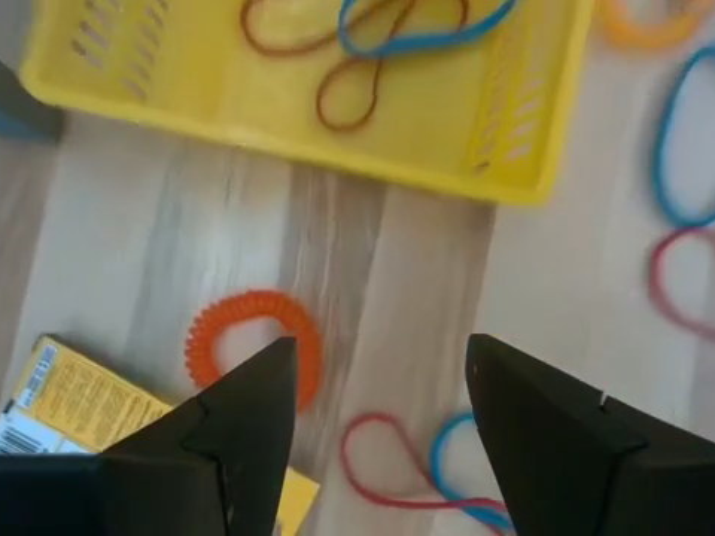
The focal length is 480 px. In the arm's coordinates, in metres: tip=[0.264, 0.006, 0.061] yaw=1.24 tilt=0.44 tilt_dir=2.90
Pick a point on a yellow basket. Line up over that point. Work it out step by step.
Yellow basket: at (148, 61)
Going straight down, the gripper lands at: (380, 339)
Offset right in the picture ≈ -0.085 m
Offset up in the picture ≈ 0.104 m
Picture right, in the arm's axes = (cos(yaw), sin(yaw)) = (cos(1.24), sin(1.24)) = (0.325, 0.946)
Picture up, in the arm's axes = (-sin(yaw), cos(yaw)) = (-0.946, 0.325)
Move = offset right × picture right + offset up × picture up = -0.085 × (0.325, 0.946) + 0.104 × (-0.946, 0.325) = (-0.126, -0.047) m
Target = tip + move = (0.264, 0.006) + (-0.126, -0.047) = (0.138, -0.041) m
Length of the move = √((-0.126)² + (-0.047)²) = 0.134 m
Lined up before the move (within 0.02 m)? 0.134 ≥ 0.02, so no
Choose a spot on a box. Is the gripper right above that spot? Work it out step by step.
Box: at (78, 408)
Going straight down, the gripper lands at: (380, 339)
Offset right in the picture ≈ -0.110 m
Offset up in the picture ≈ -0.024 m
Picture right, in the arm's axes = (cos(yaw), sin(yaw)) = (cos(1.24), sin(1.24)) = (0.325, 0.946)
Picture up, in the arm's axes = (-sin(yaw), cos(yaw)) = (-0.946, 0.325)
Move = offset right × picture right + offset up × picture up = -0.110 × (0.325, 0.946) + (-0.024) × (-0.946, 0.325) = (-0.013, -0.112) m
Target = tip + move = (0.264, 0.006) + (-0.013, -0.112) = (0.251, -0.106) m
Length of the move = √((-0.013)² + (-0.112)²) = 0.113 m
Lined up (within 0.02 m)? 0.113 ≥ 0.02, so no
